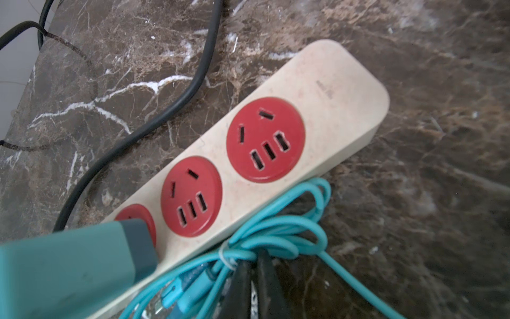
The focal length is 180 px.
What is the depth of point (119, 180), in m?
0.157
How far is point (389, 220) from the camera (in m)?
0.081
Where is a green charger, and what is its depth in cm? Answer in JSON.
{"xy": [66, 271], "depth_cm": 6.2}
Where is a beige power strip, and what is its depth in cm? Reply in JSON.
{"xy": [339, 99], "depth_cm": 7.1}
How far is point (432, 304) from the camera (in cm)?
7.1
